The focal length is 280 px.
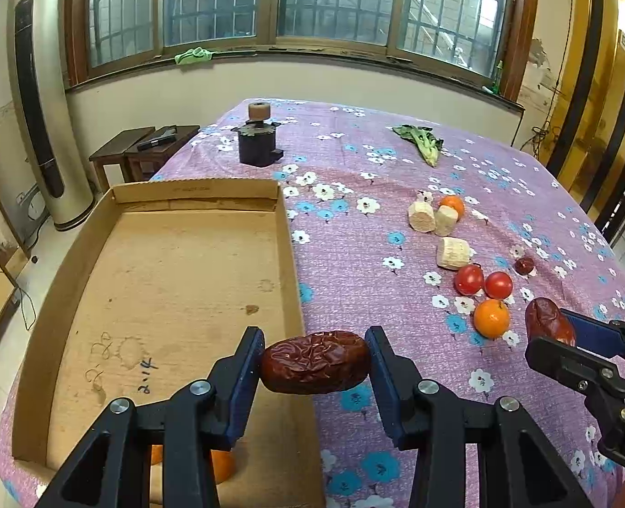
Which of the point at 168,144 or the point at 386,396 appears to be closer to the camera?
the point at 386,396

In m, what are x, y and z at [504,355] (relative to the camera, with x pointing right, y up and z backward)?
(0.175, -0.091, -0.201)

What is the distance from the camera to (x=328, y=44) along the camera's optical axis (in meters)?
1.138

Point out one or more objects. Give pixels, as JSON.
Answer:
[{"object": "barred windows", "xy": [281, 6]}]

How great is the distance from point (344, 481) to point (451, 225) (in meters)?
0.280

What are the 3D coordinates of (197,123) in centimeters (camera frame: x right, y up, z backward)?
(-62.2, 71.1, -132.8)

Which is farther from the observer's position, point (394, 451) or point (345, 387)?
point (394, 451)

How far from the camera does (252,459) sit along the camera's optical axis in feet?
0.450

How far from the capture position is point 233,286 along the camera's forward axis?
233 millimetres

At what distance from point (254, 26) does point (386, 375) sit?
167.5cm

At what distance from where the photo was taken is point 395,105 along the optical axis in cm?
120.7

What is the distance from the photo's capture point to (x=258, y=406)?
0.164m

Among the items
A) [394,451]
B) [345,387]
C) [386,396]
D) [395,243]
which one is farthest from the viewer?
[395,243]

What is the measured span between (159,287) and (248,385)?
6.77 inches

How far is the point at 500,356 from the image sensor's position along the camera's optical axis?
20.0cm

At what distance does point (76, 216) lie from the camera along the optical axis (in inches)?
53.57

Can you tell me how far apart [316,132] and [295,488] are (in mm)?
547

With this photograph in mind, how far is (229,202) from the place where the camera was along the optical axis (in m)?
0.303
